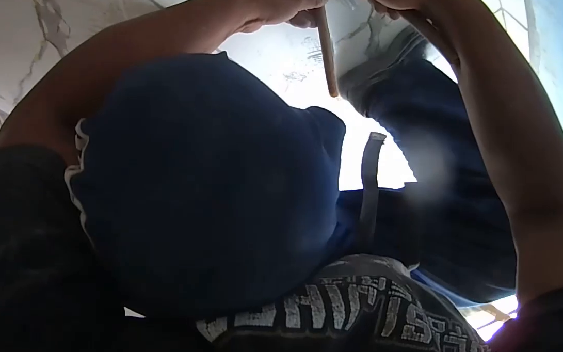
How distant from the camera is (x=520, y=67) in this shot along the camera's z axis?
0.20 metres

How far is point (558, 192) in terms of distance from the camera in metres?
0.19

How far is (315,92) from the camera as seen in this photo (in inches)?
25.50

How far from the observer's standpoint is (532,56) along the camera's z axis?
1.823 ft

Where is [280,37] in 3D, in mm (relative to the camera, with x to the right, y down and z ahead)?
(-2, -243, 526)

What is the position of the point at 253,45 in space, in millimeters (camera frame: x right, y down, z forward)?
(-50, -230, 531)

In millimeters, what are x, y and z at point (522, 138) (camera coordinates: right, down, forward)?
(192, -24, 199)

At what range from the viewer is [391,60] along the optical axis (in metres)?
0.57

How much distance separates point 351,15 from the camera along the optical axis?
0.50 meters

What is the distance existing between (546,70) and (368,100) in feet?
1.48

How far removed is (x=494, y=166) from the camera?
25.0cm

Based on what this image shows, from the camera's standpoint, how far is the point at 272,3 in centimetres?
31.7

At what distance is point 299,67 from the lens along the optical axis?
592 millimetres
